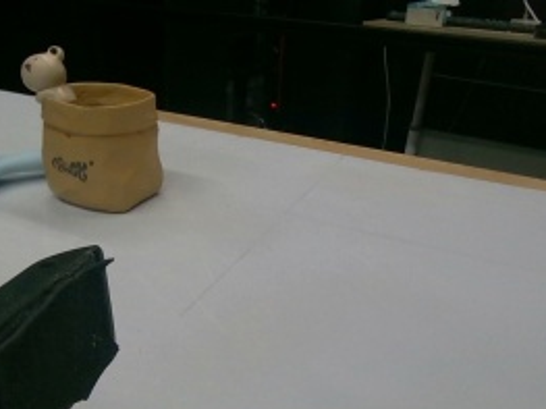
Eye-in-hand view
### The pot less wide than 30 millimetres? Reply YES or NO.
NO

